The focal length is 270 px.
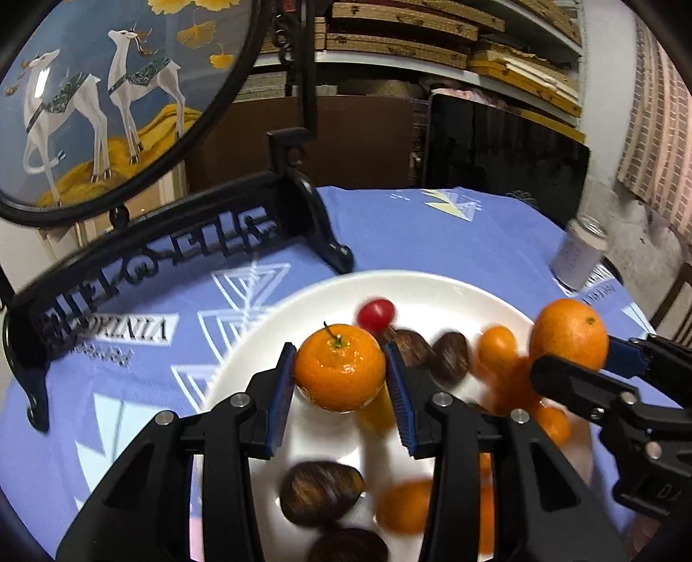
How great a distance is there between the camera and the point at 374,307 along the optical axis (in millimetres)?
190

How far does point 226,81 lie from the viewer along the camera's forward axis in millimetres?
154

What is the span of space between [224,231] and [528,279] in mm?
352

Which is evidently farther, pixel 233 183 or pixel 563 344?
pixel 233 183

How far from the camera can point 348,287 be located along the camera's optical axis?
20.6 centimetres

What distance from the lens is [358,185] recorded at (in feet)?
3.111

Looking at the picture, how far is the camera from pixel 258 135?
802 mm

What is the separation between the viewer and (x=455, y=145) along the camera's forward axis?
2.599ft

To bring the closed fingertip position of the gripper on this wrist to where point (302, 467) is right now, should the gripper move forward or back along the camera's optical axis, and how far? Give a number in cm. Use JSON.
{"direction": "back", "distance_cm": 2.1}

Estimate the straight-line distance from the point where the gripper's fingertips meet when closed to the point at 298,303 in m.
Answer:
0.069

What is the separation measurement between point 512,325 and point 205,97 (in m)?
0.311

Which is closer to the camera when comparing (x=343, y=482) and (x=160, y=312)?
(x=343, y=482)

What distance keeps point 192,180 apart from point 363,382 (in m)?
1.038

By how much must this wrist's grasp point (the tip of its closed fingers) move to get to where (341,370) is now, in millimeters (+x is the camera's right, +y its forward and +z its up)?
(0, -31, 1)

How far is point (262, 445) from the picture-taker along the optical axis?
63mm

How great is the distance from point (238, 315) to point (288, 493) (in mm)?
161

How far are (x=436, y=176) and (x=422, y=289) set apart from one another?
2.689ft

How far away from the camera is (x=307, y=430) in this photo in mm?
145

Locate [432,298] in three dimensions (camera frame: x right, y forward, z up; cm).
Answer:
(7.5, 21.2, -1.4)

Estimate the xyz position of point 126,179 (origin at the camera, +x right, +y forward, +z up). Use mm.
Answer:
(-172, 146, 81)

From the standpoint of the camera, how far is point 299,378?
0.105 m

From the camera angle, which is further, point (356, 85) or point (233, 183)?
point (356, 85)

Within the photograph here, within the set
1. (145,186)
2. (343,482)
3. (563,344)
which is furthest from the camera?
(145,186)

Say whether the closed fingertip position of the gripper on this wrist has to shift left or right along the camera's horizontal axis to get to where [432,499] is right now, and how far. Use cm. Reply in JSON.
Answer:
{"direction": "right", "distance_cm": 2.3}

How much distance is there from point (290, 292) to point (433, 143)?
82.1cm

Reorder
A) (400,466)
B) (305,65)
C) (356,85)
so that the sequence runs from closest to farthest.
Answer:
(400,466) → (305,65) → (356,85)

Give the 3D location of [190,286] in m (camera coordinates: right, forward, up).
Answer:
(-0.160, 0.247, -0.005)
